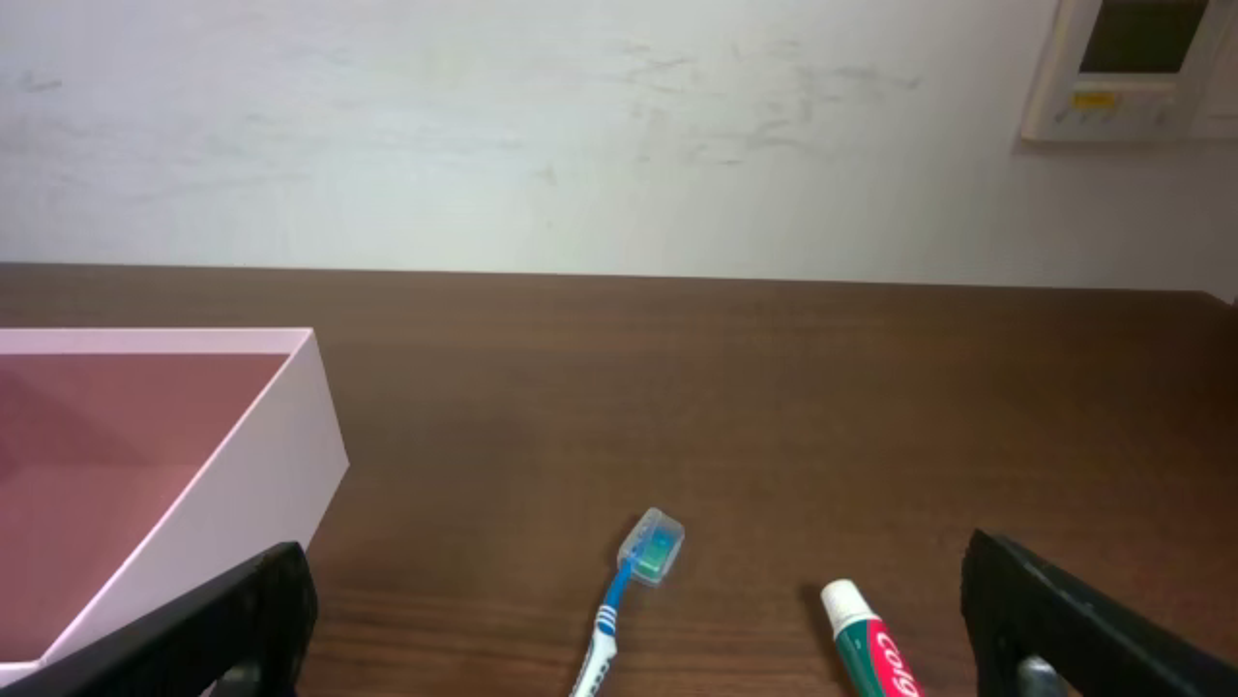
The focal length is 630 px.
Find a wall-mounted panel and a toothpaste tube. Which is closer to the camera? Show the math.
Wall-mounted panel: pixel (1134, 70), depth ~ 50.0 cm
Toothpaste tube: pixel (873, 649), depth ~ 25.0 cm
Compare the depths: 25.0 < 50.0
Closer to the camera: toothpaste tube
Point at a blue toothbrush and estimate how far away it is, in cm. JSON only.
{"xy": [606, 620], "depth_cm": 27.3}
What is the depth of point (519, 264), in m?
0.635
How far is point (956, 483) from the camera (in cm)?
36.8
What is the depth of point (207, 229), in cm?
62.8
